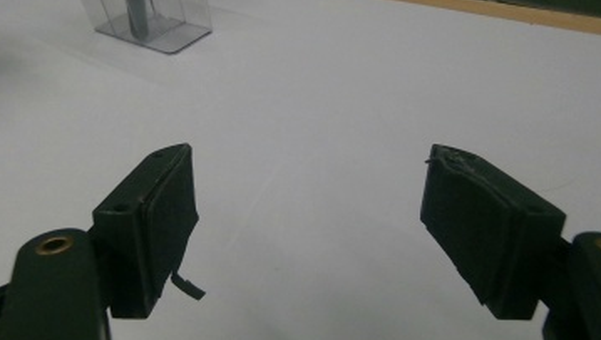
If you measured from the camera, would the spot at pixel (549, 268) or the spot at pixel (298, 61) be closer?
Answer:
The spot at pixel (549, 268).
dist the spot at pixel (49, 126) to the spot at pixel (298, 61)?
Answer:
7.9 inches.
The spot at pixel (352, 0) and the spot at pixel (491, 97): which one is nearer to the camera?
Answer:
The spot at pixel (491, 97).
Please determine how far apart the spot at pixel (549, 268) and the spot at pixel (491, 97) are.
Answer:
8.7 inches.
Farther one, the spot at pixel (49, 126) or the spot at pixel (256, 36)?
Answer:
The spot at pixel (256, 36).
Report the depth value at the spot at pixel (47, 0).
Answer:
17.0 inches.
